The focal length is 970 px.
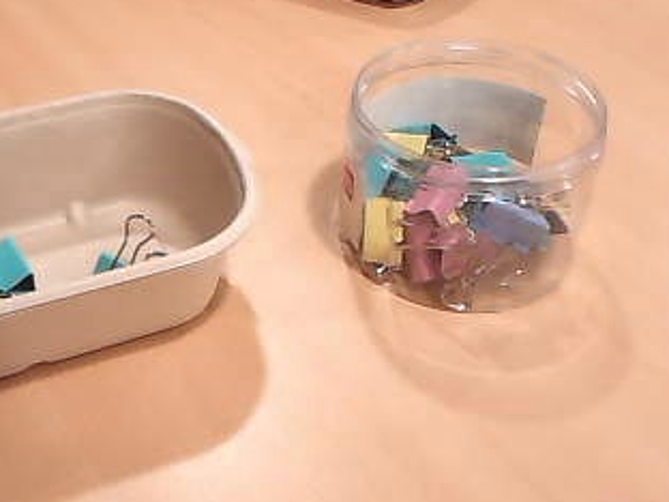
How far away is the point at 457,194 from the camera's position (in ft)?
1.19

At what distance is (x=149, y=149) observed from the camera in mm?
405

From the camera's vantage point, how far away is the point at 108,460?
1.058ft

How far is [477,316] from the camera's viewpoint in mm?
387

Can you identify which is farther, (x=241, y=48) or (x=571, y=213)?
(x=241, y=48)

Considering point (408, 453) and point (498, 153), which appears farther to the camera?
point (498, 153)

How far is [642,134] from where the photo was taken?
488 millimetres

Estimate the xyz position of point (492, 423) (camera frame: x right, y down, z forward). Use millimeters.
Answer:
(53, 59, 347)

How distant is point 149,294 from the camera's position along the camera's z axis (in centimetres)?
33.5

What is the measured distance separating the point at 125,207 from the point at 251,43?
0.543ft

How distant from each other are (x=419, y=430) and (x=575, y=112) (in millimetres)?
146

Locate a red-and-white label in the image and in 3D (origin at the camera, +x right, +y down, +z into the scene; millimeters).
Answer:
(350, 185), at (6, -26, 390)

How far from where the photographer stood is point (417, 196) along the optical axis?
1.207ft

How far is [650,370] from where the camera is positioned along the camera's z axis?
371mm

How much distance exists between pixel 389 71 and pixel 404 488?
0.17m

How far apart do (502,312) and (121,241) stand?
0.513ft

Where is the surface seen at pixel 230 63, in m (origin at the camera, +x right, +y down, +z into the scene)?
(-0.056, -0.102, 0.523)

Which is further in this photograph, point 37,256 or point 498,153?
point 498,153
